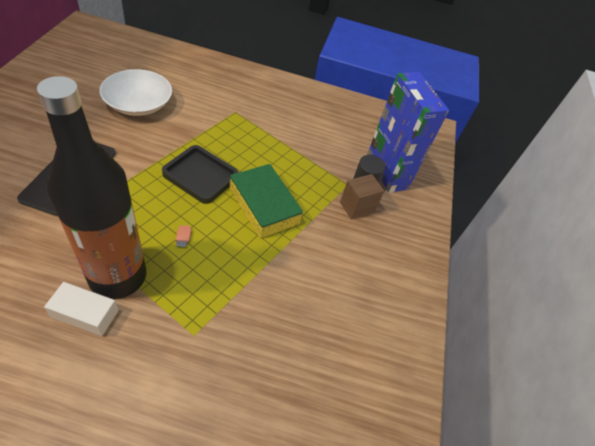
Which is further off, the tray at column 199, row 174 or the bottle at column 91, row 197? the tray
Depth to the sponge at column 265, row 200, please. ~67.9 cm
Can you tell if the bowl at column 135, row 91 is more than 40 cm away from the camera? yep
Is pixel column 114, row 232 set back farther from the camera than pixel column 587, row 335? nope
